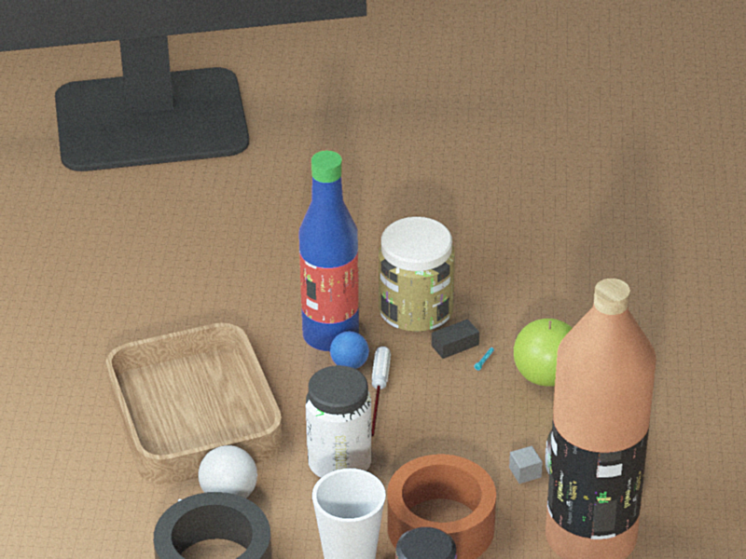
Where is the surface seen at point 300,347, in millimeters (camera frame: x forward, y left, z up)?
(2336, 76, -71)

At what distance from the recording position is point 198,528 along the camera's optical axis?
211.7 centimetres

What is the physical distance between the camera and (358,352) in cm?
228.5

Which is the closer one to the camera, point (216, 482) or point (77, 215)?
point (216, 482)

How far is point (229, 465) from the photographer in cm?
213.1

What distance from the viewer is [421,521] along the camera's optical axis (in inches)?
82.00

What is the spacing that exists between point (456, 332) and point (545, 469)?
200 mm

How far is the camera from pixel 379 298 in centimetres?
236.0

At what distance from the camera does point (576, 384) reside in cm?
196.0

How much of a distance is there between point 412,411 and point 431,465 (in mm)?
133

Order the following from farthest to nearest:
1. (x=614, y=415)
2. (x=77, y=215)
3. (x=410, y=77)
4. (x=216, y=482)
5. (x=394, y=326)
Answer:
(x=410, y=77)
(x=77, y=215)
(x=394, y=326)
(x=216, y=482)
(x=614, y=415)

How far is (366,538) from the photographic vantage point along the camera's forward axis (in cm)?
205.1

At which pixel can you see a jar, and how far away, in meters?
(338, 420), 2.127 meters

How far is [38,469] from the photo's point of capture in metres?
2.20

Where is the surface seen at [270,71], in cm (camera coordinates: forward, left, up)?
(271.1, 12.4, 25.4)

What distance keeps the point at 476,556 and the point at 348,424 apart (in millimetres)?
175

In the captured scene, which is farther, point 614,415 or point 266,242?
point 266,242

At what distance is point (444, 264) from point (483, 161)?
29.7 centimetres

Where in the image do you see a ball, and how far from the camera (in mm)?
(349, 349), 2282 mm
